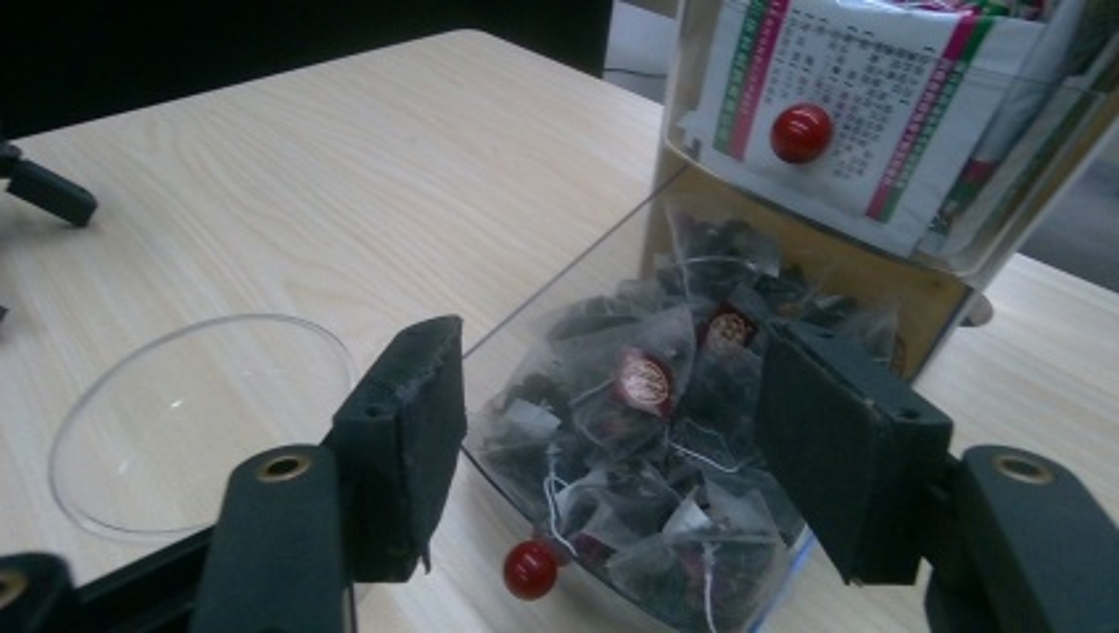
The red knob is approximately 0.016 m in width.
